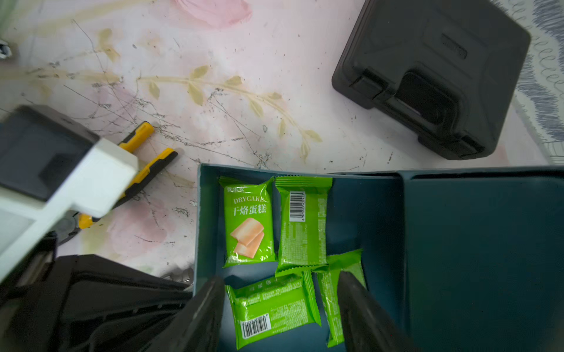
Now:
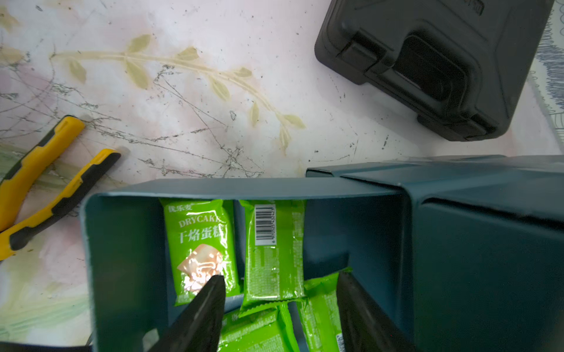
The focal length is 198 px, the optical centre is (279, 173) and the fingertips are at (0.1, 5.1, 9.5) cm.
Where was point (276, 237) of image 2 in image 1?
[305, 216]
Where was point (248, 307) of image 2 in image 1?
[282, 269]
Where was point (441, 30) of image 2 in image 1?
[433, 69]
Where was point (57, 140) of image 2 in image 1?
[136, 138]
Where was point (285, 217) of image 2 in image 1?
[312, 201]
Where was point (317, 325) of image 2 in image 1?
[335, 294]
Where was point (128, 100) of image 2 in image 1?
[187, 112]
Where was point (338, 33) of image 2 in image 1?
[351, 69]
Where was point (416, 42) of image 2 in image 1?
[413, 77]
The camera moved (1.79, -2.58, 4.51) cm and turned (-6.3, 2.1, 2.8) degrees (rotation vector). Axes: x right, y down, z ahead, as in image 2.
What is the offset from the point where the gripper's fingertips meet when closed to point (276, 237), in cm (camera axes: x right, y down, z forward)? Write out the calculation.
Same point in image 1: (305, 216)
Lens distortion: small
Without the rotation = (305, 216) rotated by (6.3, -2.1, -2.8) degrees = (299, 192)
Parallax in y = 192 - 237 = -45 px
Pixels from centre = 192 - 173 = 19 px
Depth = (focal length * move down - pixels from centre * move ahead) / parallax = (198 * (-2.58) - 19 * 4.51) / (-45) = (-510.84 - 85.69) / (-45) = -596.53 / (-45) = 13.3 cm
Right of the camera ~ -0.2 cm
Down from the camera ~ 4.0 cm
Offset = (right, down, depth) - fingertips = (-0.2, 4.0, 13.3) - (0.1, 5.1, 9.5) = (-0.3, -1.1, 3.8) cm
Would the fingertips close on that exact spot? no
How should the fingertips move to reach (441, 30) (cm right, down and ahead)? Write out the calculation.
Same point in image 1: (433, 69)
Lens distortion: small, but non-square pixels can throw off triangulation
Estimated depth ~ 19.0 cm
Right of the camera ~ 15.7 cm
Down from the camera ~ -12.9 cm
Offset = (right, down, depth) - fingertips = (15.7, -12.9, 19.0) - (0.1, 5.1, 9.5) = (15.6, -18.0, 9.5) cm
Would the fingertips close on that exact spot? no
